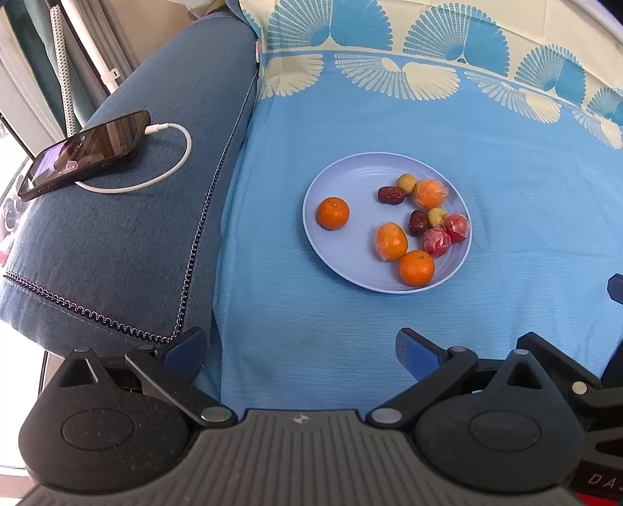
Can you see a pale blue plate? True or false?
True
Give an estimate of the distance between the phone at (86, 154) and the spot at pixel (278, 112). Answer in millimeters.
346 millimeters
What is the true 3D distance from the spot at pixel (399, 184) to the dark red date at (391, 195)? Answer in millimeters.
24 millimeters
